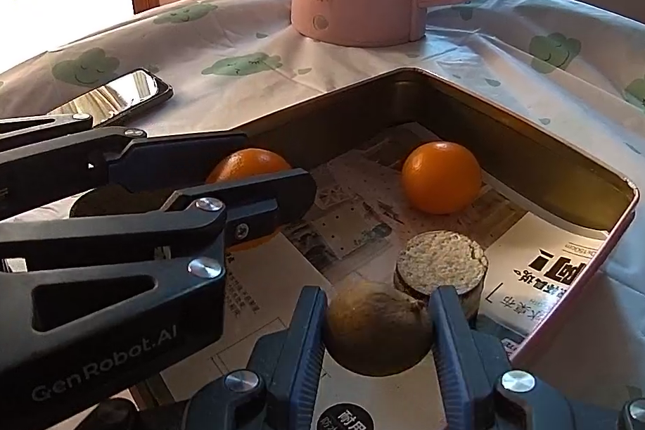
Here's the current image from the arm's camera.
[request] If a fog effect that thickens with distance were added to this image, which of the brown kiwi at column 375, row 329 or the small orange fruit at column 441, row 176 would look more washed out?
(A) the brown kiwi (B) the small orange fruit
[reply] B
[request] A curtain is raised over the photo from its bottom edge. Which of the small orange fruit at column 441, row 176 or the brown kiwi at column 375, row 329 gets covered first?
(A) the brown kiwi (B) the small orange fruit
[reply] A
[request] If an object at the centre and the small orange fruit at column 441, row 176 were listed from right to left, would the small orange fruit at column 441, row 176 be listed before or after the centre object?
(A) before (B) after
[reply] A
[request] If a hand at the photo's centre reaches for the small orange fruit at column 441, row 176, does it go left or right?
(A) left (B) right
[reply] B
